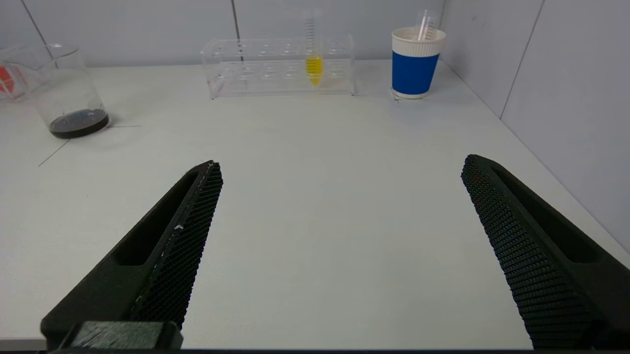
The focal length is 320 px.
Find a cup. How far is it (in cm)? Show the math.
Position in the image: (414, 53)
Edges: (418, 40), (418, 98)
Size in pixels = 98 − 40 = 58 px
Physical size ≈ 8.7 cm
Depth = focal length × physical size / size in pixels = 320 × 8.7 / 58 = 48.0 cm
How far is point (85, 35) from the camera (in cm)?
64.1
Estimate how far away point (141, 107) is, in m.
0.499
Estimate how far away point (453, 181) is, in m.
0.337
